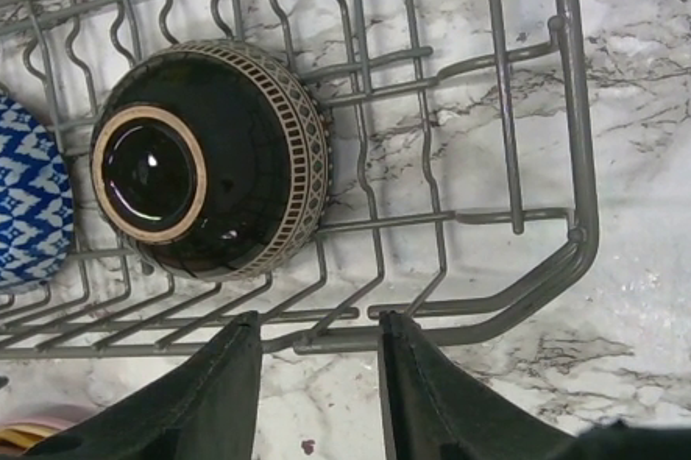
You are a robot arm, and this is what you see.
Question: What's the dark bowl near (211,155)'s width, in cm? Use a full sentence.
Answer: For the dark bowl near (211,155), the width is 9.7 cm.

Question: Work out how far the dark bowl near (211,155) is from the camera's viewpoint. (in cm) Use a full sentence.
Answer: Looking through the camera, the dark bowl near (211,155) is about 23.1 cm away.

